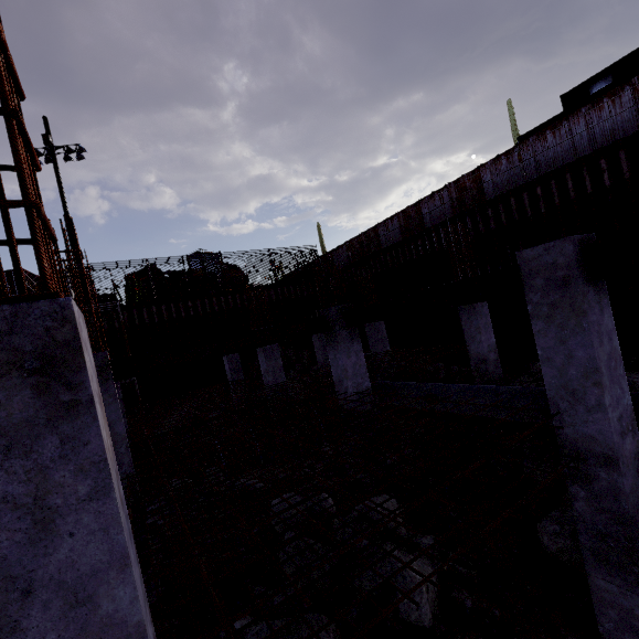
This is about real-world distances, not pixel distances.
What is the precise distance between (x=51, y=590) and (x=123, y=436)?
5.01 meters

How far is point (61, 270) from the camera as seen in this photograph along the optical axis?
5.79 m

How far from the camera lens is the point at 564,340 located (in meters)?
3.93

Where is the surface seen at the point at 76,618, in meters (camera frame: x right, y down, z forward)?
(-0.95, 1.18, 1.41)

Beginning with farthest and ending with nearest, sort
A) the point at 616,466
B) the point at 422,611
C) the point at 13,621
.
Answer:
the point at 422,611 → the point at 616,466 → the point at 13,621

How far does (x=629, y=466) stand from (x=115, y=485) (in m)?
4.94

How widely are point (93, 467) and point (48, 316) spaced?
655 mm

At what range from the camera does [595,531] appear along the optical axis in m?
3.99

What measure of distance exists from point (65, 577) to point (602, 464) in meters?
4.84

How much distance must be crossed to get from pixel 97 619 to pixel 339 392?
281 inches

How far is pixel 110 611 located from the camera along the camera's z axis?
146cm

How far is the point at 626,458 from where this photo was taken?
3750 millimetres

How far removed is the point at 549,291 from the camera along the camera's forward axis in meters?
3.98

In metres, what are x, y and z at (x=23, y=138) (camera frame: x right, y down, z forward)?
(-1.38, -0.85, 1.72)

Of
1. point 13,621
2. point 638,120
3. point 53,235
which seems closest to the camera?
point 13,621

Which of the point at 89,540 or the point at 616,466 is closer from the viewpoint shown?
the point at 89,540

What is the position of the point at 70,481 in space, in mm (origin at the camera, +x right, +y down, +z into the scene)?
(-1006, 660, 1456)

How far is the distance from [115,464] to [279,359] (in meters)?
10.8

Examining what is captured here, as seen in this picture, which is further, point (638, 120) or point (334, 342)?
point (638, 120)

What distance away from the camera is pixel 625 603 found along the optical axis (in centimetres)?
385

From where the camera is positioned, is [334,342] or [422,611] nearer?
[422,611]

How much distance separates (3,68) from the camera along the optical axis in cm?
171

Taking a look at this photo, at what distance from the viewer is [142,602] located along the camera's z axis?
1662 mm
